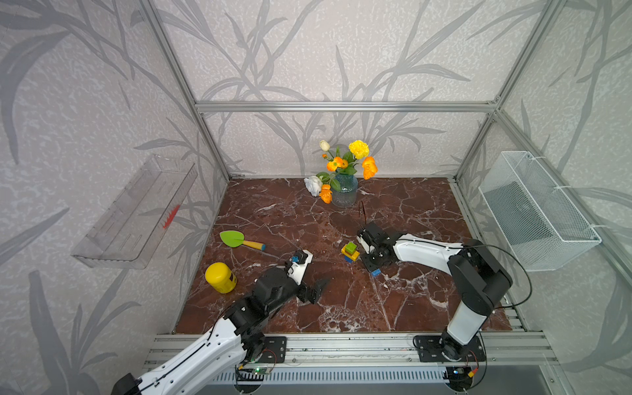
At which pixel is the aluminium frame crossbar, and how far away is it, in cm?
(198, 108), 95.0 cm
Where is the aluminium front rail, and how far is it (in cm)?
(514, 350), 76.7 cm
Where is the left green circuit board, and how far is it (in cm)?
(257, 370), 71.7 cm
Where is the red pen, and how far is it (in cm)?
(170, 218), 68.3 cm
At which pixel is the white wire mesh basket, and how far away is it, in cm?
(548, 241), 61.9 cm
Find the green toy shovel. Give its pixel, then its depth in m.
(232, 238), 1.004 m
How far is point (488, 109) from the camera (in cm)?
95.7
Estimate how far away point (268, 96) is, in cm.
94.8
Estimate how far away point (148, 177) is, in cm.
74.6
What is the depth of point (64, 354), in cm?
52.0
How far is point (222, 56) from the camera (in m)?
0.835
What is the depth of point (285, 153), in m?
1.165
